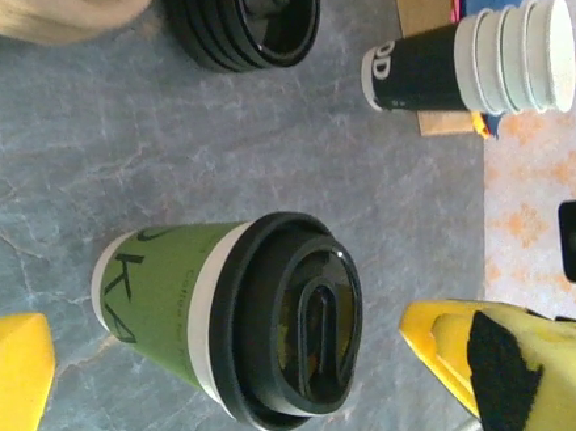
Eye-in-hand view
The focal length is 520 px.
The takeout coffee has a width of eight centimetres.
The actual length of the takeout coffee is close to eleven centimetres.
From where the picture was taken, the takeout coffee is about nineteen centimetres away.
